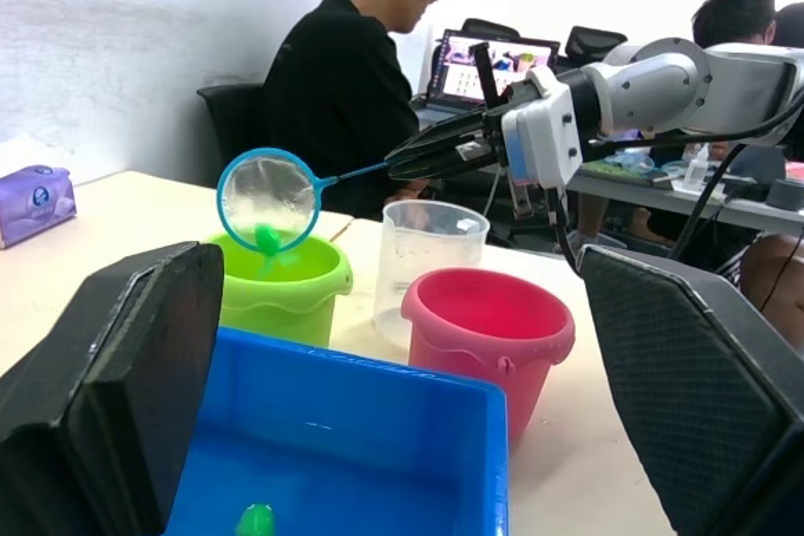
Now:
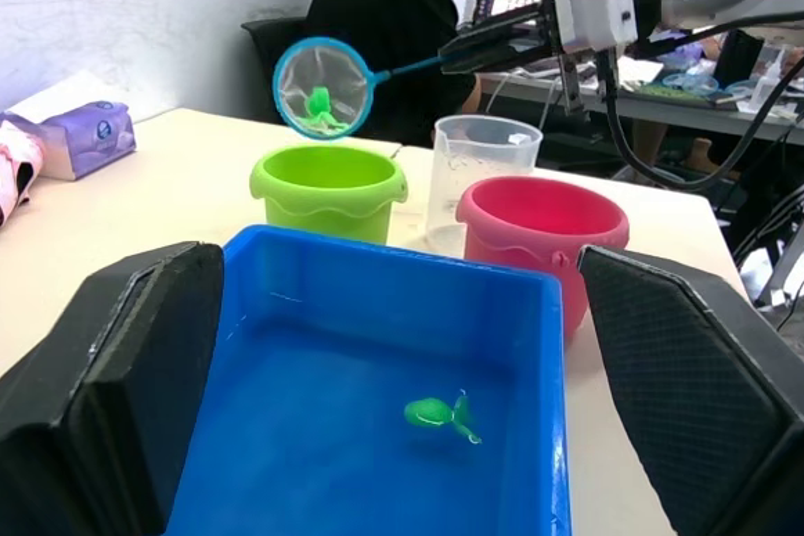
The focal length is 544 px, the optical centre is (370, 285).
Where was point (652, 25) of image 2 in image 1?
[592, 132]
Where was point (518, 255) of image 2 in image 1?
[462, 359]
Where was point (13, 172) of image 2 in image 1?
out of view
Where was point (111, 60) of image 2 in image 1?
[56, 122]
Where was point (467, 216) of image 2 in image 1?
[412, 314]
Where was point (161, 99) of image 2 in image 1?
[108, 161]
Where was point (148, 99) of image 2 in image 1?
[94, 161]
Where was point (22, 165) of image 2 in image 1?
out of view
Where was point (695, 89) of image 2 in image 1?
[633, 167]
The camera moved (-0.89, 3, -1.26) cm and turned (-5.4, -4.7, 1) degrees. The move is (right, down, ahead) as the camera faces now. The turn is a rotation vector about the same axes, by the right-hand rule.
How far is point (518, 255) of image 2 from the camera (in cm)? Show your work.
Match in image 1: (462, 359)
Lens distortion: small
Corrected for the turn = (462, 359) rotated by (5.4, 4.7, -1) degrees = (509, 306)
Shift in y = 306 - 255 = 51 px
Pixels from centre = 306 - 285 = 21 px
Depth = (focal length * move down - pixels from centre * move ahead) / shift = (544 * 3 - 21 * (-1.26)) / 51 = (1632 - (-26.46)) / 51 = 1658.46 / 51 = 32.5 cm
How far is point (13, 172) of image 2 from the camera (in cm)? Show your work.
Match in image 1: out of view, so can't triangulate
Depth by eye ≈ 49.4 cm
